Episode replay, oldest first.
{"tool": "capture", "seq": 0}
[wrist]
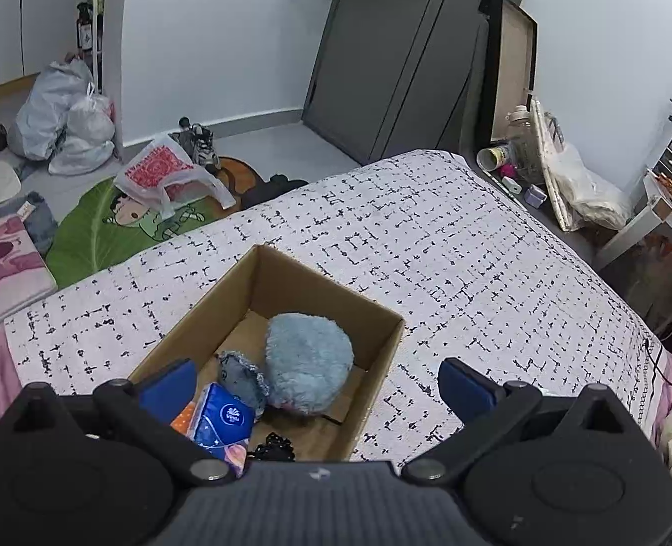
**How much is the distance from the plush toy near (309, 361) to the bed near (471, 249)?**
15.0 inches.

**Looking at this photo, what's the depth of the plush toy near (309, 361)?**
10.8 inches.

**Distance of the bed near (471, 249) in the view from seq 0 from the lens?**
22.0 inches.

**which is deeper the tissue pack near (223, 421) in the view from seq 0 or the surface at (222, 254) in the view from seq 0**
The surface at (222, 254) in the view from seq 0.

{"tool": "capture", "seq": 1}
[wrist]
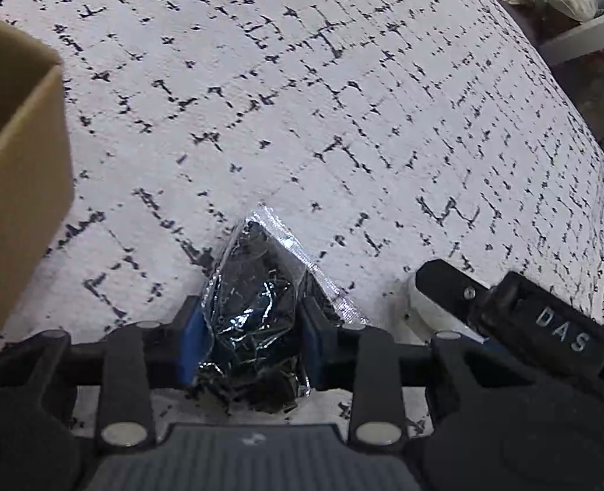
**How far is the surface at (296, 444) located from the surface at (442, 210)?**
8.7 inches.

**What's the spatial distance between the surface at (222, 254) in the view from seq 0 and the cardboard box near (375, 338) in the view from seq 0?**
8.1 inches.

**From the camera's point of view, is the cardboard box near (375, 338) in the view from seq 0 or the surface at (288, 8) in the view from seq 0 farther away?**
The surface at (288, 8) in the view from seq 0.

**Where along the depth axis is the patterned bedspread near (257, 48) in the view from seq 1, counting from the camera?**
8.8 inches.

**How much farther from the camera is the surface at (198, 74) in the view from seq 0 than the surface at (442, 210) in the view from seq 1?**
34.8 inches.

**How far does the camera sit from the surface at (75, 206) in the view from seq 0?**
37.9 inches.

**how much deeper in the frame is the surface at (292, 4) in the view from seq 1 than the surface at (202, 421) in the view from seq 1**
3.6 inches.

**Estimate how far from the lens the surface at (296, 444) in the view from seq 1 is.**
2.5 inches.

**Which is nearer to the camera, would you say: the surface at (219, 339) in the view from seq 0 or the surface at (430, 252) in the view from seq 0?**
The surface at (219, 339) in the view from seq 0.

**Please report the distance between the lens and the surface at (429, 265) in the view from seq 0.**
19.7 inches.

